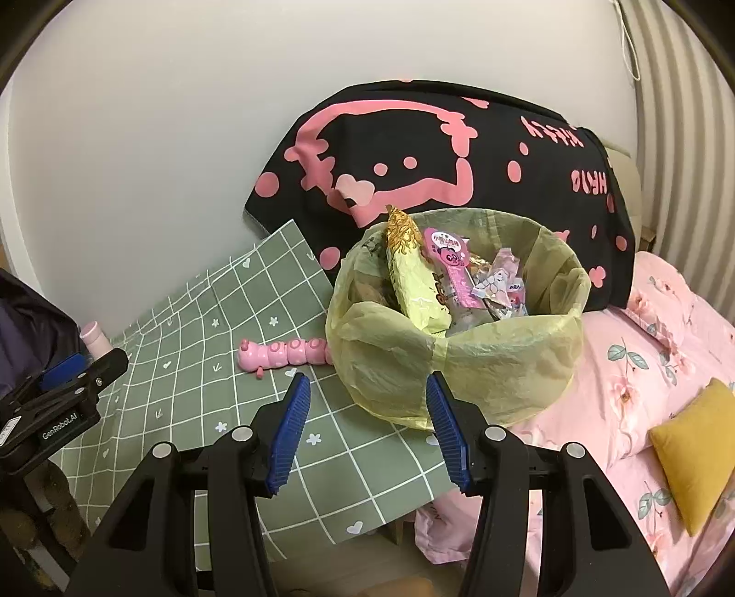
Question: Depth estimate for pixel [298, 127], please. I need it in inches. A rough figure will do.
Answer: 14

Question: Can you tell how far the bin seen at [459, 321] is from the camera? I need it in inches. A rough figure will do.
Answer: 9

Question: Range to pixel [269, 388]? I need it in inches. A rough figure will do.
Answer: 12

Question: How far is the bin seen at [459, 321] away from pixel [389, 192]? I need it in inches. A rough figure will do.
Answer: 9

